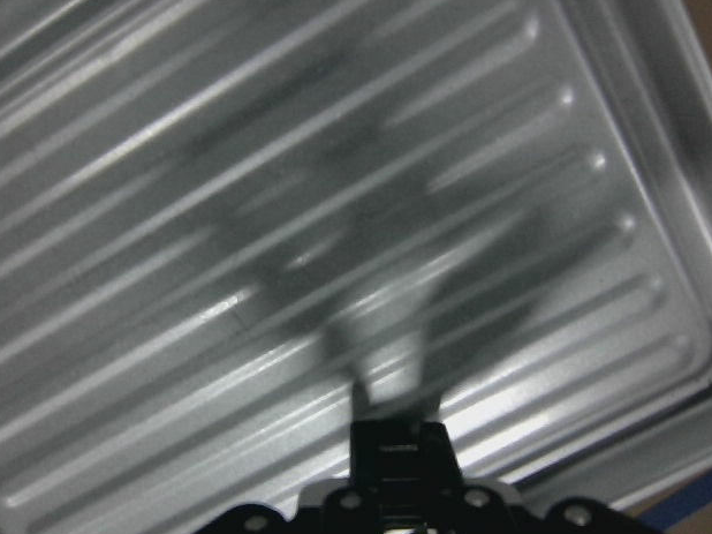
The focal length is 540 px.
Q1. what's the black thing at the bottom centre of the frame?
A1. the gripper

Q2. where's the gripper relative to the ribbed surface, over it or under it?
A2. over it

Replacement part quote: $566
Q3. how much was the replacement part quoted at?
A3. $566

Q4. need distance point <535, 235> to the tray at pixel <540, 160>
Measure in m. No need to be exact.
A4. Approximately 0.02 meters.

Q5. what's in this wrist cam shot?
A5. A close, slightly blurry view of a ribbed grey metal-looking tray with a black gripper at the bottom edge and its shadow on the surface.

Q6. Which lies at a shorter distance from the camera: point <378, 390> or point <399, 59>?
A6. Point <399, 59>.

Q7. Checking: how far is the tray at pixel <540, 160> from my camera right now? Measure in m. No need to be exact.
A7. Approximately 0.14 meters.

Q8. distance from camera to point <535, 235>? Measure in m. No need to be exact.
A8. Approximately 0.15 meters.

